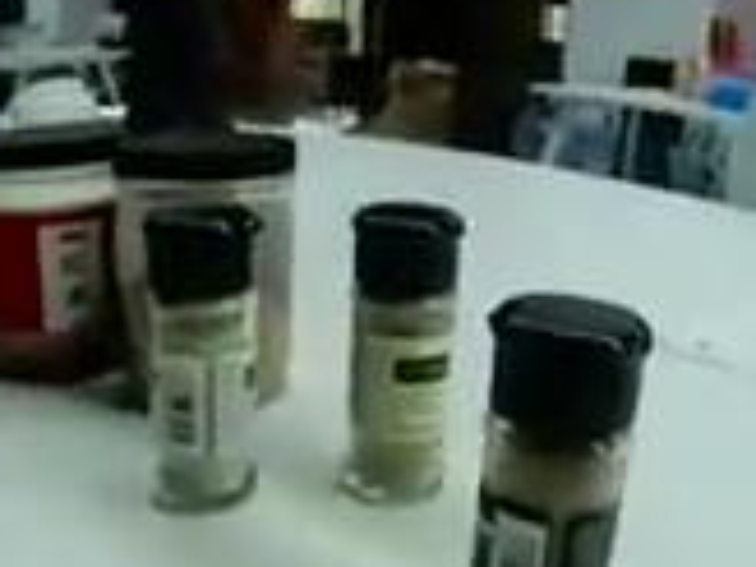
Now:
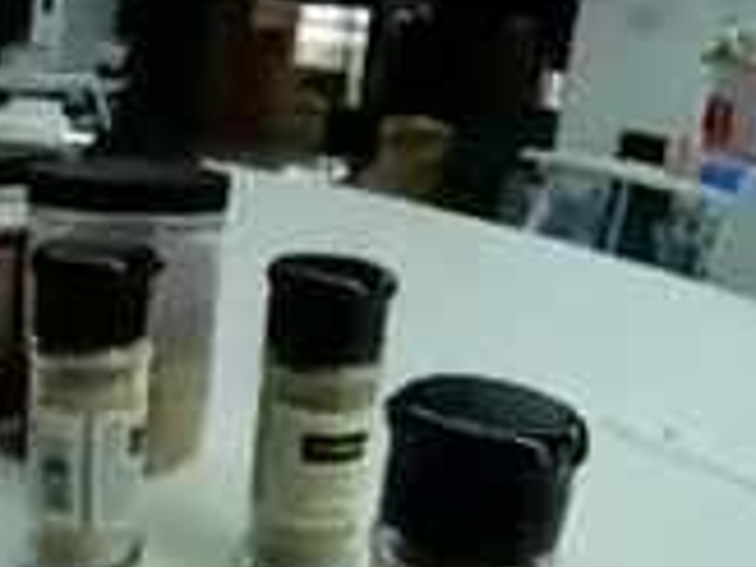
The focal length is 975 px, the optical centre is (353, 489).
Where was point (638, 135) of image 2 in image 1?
[644, 61]
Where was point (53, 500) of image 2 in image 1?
[177, 435]
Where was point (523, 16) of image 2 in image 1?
out of view
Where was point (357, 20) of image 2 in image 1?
out of view
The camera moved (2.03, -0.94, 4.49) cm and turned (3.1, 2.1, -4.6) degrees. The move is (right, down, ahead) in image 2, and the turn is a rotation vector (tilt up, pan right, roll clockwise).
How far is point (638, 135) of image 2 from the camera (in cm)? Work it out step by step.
Match in image 1: (644, 61)
Lens distortion: too large to triangulate
Depth by eye ≈ 493.5 cm
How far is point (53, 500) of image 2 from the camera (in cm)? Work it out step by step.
Match in image 1: (177, 435)
Lens distortion: too large to triangulate
Depth by eye ≈ 29.1 cm
